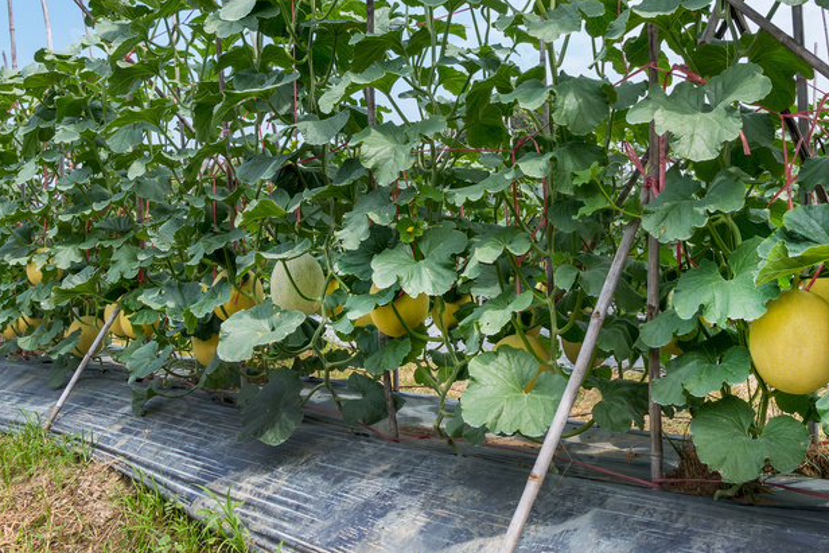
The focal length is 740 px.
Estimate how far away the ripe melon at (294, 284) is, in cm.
207.6
